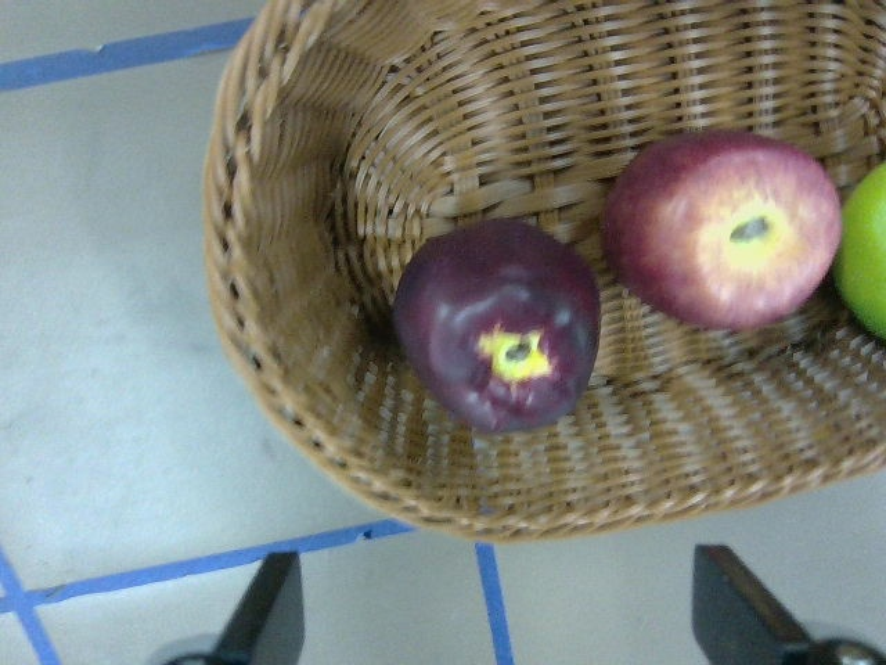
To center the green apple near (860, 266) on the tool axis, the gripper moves 15 cm right and 7 cm up.
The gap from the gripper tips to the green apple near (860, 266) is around 20 cm.
